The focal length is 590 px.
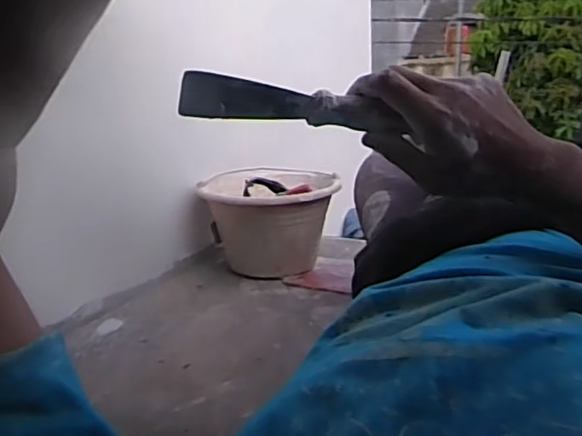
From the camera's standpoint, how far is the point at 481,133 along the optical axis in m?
0.407

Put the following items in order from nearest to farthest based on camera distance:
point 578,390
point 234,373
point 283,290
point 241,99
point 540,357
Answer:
point 578,390 → point 540,357 → point 241,99 → point 234,373 → point 283,290

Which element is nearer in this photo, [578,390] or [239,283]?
[578,390]

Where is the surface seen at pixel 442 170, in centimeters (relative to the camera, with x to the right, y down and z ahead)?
(10.9, -3.4, 42.3)

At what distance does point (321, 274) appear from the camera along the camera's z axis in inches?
40.21

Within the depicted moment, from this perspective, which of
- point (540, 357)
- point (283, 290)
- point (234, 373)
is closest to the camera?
point (540, 357)

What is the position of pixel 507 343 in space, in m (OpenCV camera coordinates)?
(0.111, 0.065, 0.304)

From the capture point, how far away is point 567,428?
24.0cm

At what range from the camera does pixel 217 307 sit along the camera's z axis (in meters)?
0.895

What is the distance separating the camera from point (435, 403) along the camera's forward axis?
0.281m

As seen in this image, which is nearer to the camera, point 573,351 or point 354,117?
point 573,351

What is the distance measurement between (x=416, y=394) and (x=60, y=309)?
2.962 ft

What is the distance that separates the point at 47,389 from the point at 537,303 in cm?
26.8

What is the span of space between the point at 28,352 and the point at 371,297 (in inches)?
9.50

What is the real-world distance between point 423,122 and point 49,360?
282 millimetres

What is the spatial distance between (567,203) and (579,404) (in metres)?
0.191

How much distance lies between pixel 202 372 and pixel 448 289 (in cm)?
41.5

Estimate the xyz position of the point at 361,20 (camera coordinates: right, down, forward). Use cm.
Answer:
(21.1, -59.2, 175.9)

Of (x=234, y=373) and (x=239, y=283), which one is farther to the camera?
(x=239, y=283)

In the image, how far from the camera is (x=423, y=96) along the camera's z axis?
40.4 centimetres

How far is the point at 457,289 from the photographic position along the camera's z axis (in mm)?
383

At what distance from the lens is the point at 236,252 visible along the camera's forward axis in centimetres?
102.8

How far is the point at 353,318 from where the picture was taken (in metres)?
0.420
